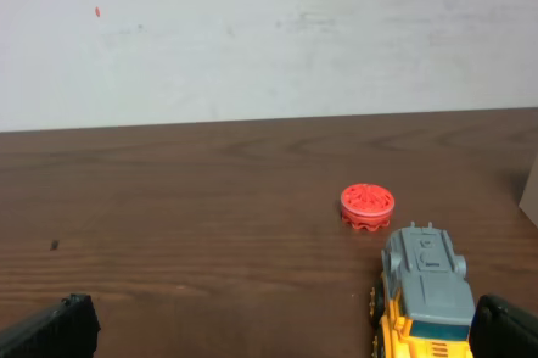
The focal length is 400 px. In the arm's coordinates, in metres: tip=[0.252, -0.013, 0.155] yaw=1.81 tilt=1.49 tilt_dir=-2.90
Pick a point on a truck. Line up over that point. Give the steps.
Truck: at (421, 301)
Going straight down, the gripper lands: below the picture
Offset right in the picture: about 0.081 m
Offset up in the picture: about 0.091 m
Picture right, in the arm's axes = (cos(yaw), sin(yaw)) = (cos(1.81), sin(1.81)) = (-0.237, 0.972)
Picture up, in the arm's axes = (-sin(yaw), cos(yaw)) = (-0.972, -0.237)
Move = offset right * picture right + offset up * picture up = 0.081 * (-0.237, 0.972) + 0.091 * (-0.972, -0.237) = (-0.108, 0.057) m
Target = tip + move = (0.252, -0.013) + (-0.108, 0.057) = (0.144, 0.044) m
Distance to move = sqrt((-0.108)^2 + 0.057^2) = 0.122 m
Lined up already (within 0.02 m)? 0.122 >= 0.02, so no
